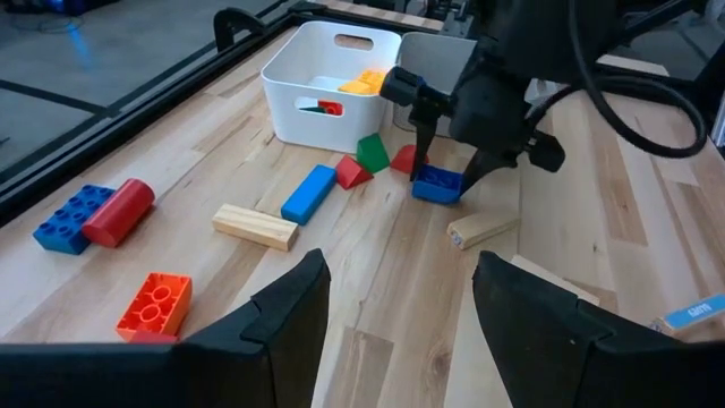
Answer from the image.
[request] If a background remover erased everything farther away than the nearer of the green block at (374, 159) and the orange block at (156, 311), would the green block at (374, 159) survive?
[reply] No.
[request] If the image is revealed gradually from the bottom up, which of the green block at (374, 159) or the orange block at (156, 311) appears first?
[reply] The orange block.
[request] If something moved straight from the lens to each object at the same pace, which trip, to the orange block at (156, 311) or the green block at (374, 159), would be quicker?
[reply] The orange block.
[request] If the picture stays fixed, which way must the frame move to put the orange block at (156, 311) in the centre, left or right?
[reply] Left.
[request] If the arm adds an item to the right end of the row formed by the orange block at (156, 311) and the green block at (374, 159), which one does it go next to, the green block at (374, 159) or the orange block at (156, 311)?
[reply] The green block.
